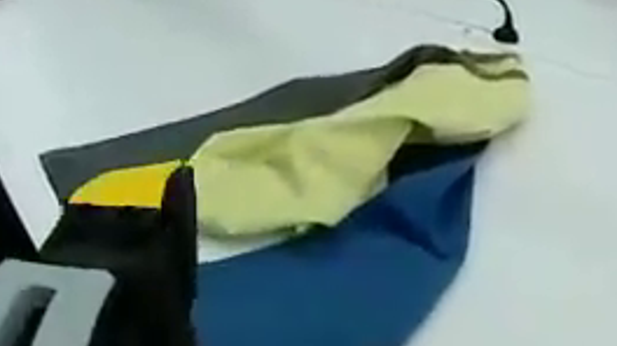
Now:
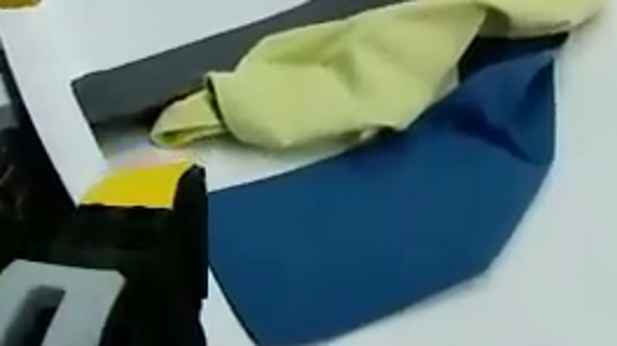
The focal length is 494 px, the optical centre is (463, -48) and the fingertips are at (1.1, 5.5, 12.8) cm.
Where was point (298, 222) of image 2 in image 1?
[243, 299]
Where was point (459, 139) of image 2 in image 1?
[383, 236]
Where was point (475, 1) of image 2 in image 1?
[400, 114]
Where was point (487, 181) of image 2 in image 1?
[405, 275]
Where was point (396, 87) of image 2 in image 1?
[327, 189]
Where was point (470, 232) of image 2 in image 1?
[389, 317]
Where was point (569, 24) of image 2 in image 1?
[489, 133]
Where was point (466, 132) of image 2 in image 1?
[389, 231]
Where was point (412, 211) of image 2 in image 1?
[340, 296]
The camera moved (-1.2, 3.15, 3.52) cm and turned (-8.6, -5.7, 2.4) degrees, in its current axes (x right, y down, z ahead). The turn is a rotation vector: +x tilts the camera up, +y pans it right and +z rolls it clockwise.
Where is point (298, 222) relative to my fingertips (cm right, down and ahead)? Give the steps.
Same point in image 1: (243, 299)
Lens distortion: too large to triangulate
Depth ≈ 18.5 cm
Right of the camera ≈ -7.2 cm
Down from the camera ≈ 11.9 cm
Offset = (right, down, depth) - fingertips = (-7.2, 11.9, 18.5) - (1.1, 5.5, 12.8) = (-8.3, 6.4, 5.7) cm
Would closing now pinch that exact spot? no
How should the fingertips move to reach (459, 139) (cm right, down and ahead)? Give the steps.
Same point in image 1: (383, 236)
Lens distortion: too large to triangulate
Depth ≈ 24.7 cm
Right of the camera ≈ -0.2 cm
Down from the camera ≈ 9.8 cm
Offset = (right, down, depth) - fingertips = (-0.2, 9.8, 24.7) - (1.1, 5.5, 12.8) = (-1.3, 4.3, 11.9) cm
Would closing now pinch that exact spot? no
